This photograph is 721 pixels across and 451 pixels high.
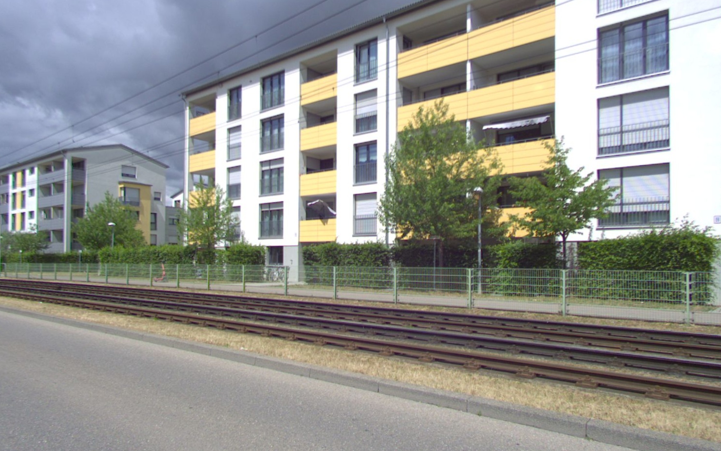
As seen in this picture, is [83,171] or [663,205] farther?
[83,171]

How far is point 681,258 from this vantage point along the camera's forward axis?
1477cm

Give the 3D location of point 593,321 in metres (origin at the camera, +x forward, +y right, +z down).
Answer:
(11.14, 5.31, 2.13)

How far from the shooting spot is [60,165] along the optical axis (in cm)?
5791

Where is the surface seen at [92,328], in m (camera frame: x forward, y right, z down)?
(9.10, -5.12, 1.91)

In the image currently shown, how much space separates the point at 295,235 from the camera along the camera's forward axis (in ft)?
96.9

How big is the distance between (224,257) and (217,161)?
8.88m

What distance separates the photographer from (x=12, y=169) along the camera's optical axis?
6469 centimetres

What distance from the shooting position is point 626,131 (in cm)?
1891

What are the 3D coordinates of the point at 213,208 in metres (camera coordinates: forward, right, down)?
(31.06, -9.48, -1.06)

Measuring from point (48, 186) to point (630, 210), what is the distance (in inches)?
2462

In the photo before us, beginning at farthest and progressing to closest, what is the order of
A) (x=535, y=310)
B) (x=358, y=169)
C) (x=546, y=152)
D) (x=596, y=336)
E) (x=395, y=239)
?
(x=358, y=169), (x=395, y=239), (x=546, y=152), (x=535, y=310), (x=596, y=336)

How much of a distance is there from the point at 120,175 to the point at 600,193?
186 ft

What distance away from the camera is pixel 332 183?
2802 centimetres

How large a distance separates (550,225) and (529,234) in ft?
13.3

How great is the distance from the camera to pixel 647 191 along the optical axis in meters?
18.4

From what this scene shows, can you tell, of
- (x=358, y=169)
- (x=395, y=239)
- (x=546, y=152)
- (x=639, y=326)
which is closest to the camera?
(x=639, y=326)

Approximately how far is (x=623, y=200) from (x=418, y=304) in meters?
9.80

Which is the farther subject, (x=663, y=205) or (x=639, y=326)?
(x=663, y=205)

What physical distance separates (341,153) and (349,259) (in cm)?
721

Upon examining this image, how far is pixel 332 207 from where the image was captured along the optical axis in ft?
102

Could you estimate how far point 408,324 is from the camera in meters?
11.0

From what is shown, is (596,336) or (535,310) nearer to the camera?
(596,336)
